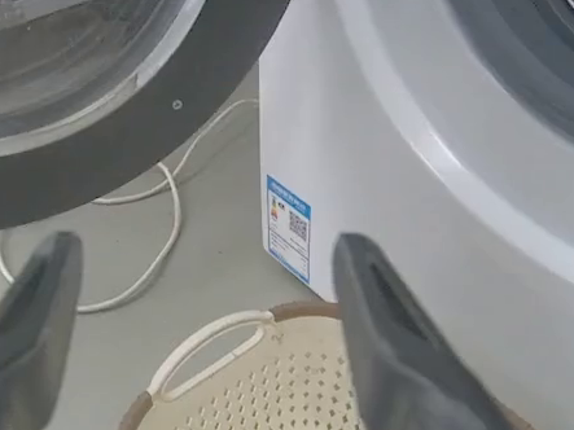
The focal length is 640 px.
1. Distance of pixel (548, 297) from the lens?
0.450m.
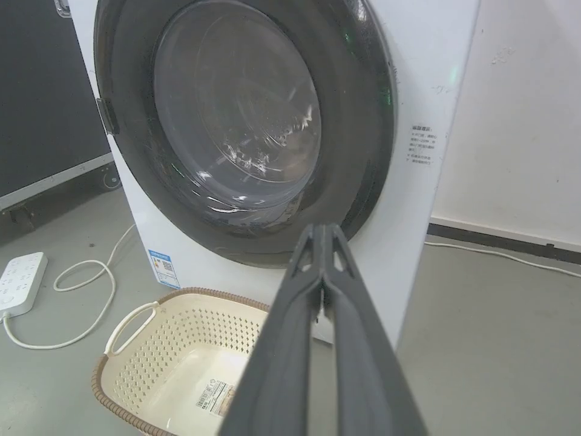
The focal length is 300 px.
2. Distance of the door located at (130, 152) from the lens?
0.549m.
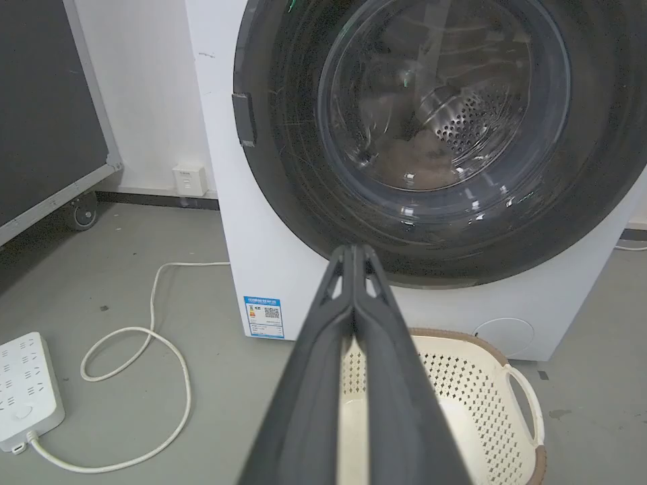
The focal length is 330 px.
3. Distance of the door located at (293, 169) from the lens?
0.449m.
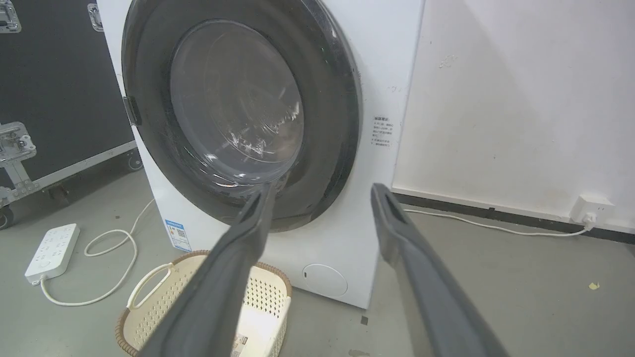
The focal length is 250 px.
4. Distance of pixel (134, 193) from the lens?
1.100m.
